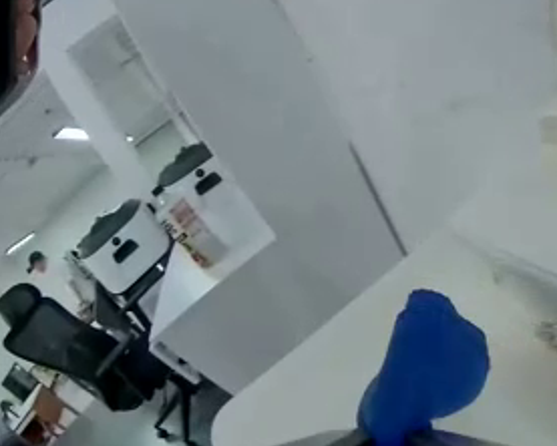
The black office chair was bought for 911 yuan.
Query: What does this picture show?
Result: A tilted view of a bright office-like room shows a soft-looking blue item held over a white surface, with a black mesh office chair, white desks and a person in a cap in the background.
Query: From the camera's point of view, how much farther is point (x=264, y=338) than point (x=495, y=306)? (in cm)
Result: 52.2 cm.
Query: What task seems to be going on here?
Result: The gripper seems to be holding or moving a blue item, possibly a cloth, over a white surface.
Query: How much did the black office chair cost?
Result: The black office chair cost 911 yuan.
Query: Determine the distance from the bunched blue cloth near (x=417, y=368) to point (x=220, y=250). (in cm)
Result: 74.5 cm.
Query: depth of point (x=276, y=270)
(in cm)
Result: 69.8 cm.
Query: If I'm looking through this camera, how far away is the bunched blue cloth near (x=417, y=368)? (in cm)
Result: 9.1 cm.
